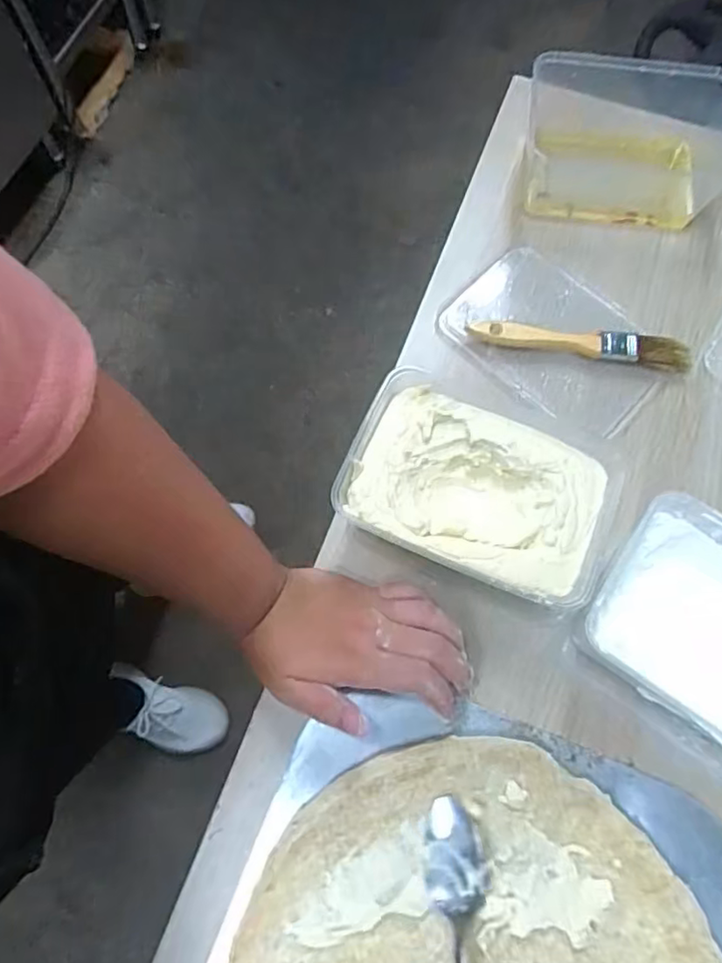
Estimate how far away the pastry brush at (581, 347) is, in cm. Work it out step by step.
Opposite edges: (467, 325), (691, 358)
Real span parallel to the image plane ~ 18.1 cm
Apparent span = sqrt((691 - 467)**2 + (358 - 325)**2) = 226 px
Focal length ~ 610 px
Depth = focal length * real span / apparent span = 610 * 18.1 / 226 = 48.9 cm
